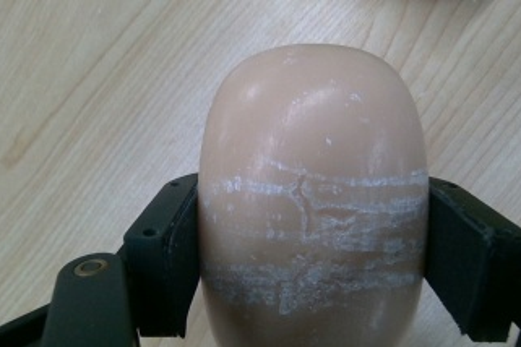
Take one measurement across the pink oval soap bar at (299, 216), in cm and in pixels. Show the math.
True size ~ 5.1 cm
Opposite edges: (198, 216), (426, 216)
Size in the image = 426 - 198 = 228 px
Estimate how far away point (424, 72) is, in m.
0.147
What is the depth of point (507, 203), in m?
0.150
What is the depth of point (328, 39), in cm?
14.9
